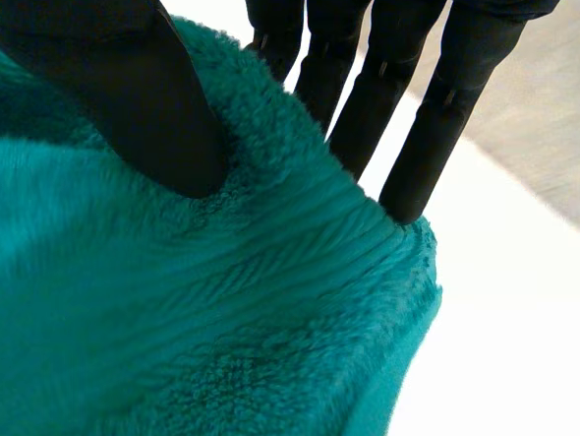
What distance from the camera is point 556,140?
0.460 metres

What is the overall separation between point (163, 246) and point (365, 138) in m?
0.087

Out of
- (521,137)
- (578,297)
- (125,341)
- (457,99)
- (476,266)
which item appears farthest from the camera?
(521,137)

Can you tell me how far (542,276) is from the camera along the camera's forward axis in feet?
1.260

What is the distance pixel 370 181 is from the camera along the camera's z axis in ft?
1.134

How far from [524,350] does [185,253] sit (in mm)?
268

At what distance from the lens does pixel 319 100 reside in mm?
151

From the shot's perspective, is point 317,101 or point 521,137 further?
point 521,137

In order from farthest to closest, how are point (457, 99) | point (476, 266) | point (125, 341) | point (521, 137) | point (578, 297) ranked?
point (521, 137), point (578, 297), point (476, 266), point (457, 99), point (125, 341)

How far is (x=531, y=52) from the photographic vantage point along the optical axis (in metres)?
0.444

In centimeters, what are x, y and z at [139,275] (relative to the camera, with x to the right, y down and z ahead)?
(-3.8, 1.4, 9.7)

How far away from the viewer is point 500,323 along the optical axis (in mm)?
279

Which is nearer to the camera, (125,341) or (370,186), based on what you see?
(125,341)

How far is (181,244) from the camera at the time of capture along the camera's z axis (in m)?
0.098

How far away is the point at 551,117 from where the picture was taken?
1.493 ft

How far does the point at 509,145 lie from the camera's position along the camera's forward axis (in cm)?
48.7

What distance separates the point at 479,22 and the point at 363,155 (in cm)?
5.7

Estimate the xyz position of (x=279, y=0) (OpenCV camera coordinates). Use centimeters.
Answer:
(-0.3, -7.3, 12.8)

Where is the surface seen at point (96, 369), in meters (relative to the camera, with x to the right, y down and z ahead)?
(-0.048, 0.037, 0.095)

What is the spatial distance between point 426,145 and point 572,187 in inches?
17.48

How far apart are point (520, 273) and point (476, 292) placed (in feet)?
0.337

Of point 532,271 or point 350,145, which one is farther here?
point 532,271

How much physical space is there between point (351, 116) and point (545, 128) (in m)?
0.428
